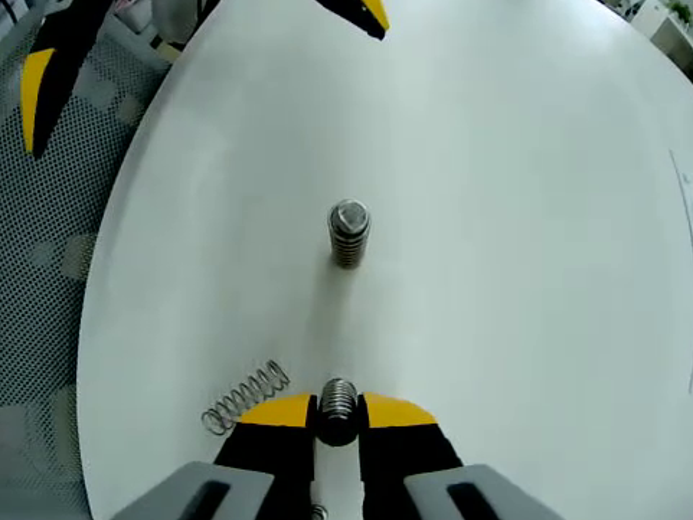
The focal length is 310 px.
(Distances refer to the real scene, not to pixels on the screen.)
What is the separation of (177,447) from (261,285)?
0.376 ft

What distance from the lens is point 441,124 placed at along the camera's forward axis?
18.2cm

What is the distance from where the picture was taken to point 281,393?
14.5cm

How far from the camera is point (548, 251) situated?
0.164 m

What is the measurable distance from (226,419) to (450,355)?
0.126m

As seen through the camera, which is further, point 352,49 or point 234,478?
point 352,49

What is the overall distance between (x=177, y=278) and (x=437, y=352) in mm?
151

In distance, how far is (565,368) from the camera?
148 millimetres

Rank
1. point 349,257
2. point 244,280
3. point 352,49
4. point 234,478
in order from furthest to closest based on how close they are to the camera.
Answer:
point 352,49 → point 244,280 → point 349,257 → point 234,478

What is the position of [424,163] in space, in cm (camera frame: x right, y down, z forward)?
(4.8, -5.9, 17.5)

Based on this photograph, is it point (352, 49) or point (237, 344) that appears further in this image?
point (352, 49)

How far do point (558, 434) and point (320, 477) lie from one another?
0.499ft

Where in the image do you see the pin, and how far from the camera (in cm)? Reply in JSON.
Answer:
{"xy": [349, 229], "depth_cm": 10.5}

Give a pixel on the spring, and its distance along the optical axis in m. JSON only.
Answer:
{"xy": [245, 396], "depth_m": 0.144}

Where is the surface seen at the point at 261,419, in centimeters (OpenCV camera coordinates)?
(-2.6, 4.9, 8.1)

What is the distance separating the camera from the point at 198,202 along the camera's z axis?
168mm

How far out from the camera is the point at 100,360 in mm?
144

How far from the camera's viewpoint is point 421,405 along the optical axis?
0.477 feet

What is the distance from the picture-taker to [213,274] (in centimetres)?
15.9
